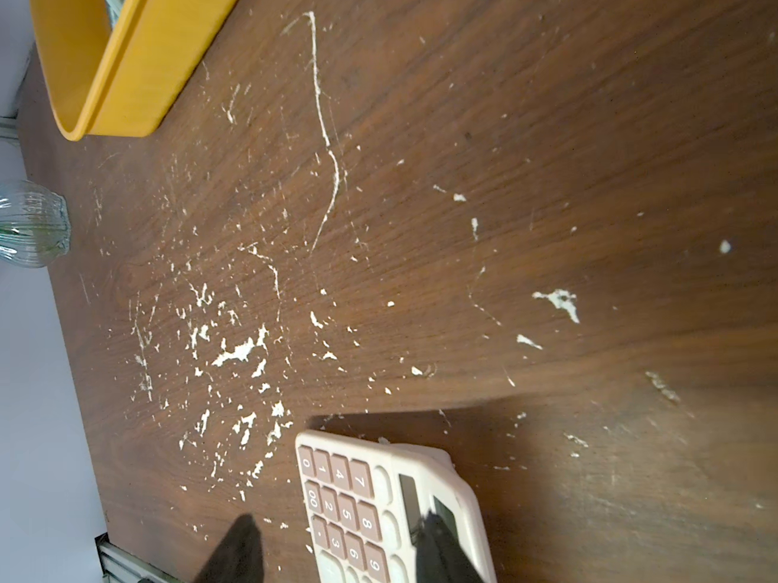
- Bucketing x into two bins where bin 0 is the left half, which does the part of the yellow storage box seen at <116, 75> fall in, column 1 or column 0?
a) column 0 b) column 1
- a
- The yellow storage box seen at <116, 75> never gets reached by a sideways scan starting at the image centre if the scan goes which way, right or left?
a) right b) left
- a
